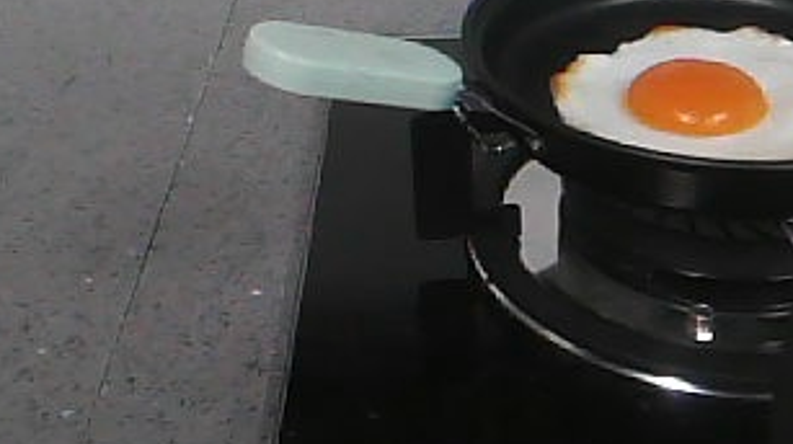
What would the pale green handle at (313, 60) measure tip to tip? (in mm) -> 63 mm
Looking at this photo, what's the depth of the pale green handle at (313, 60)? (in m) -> 0.338 m
